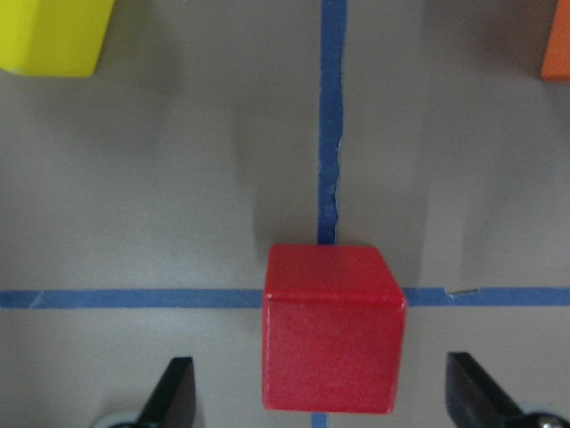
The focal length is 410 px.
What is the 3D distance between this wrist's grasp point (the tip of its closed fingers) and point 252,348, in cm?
5.2

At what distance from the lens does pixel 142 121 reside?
173 millimetres

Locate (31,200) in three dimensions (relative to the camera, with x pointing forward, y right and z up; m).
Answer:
(0.184, -0.114, 0.006)

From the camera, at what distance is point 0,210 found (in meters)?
0.186

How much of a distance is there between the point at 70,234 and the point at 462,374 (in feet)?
0.556

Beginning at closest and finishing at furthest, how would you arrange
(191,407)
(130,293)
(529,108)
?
(191,407), (529,108), (130,293)

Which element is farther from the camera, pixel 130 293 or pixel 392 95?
pixel 130 293

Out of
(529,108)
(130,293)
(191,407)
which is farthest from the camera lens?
(130,293)

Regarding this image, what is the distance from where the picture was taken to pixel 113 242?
0.189m

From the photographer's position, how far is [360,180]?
178mm

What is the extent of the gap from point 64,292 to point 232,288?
0.263 ft

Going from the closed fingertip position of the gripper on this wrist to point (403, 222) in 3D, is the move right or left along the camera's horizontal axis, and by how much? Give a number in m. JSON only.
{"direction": "right", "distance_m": 0.040}

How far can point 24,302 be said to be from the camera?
7.84 inches

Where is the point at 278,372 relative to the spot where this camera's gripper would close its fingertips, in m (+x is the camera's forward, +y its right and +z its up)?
(-0.012, -0.015, 0.001)

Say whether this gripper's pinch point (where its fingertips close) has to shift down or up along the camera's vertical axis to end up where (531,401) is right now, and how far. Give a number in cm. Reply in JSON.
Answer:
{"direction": "down", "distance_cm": 3.7}

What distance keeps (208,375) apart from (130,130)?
0.407 feet

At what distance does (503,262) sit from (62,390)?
0.743 feet

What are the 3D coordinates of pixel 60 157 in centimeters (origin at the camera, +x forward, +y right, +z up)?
(17.8, -9.8, 2.4)

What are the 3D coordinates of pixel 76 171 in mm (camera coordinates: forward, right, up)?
(180, -92, 18)

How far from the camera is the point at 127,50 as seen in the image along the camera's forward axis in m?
0.165

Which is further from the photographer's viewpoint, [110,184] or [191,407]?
[110,184]

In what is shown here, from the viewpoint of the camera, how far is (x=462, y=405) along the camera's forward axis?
0.431 ft

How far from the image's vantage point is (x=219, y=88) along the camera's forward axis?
0.553ft

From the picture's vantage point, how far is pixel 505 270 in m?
0.188

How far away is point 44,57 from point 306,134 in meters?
0.096

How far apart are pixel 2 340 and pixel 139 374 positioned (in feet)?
0.230
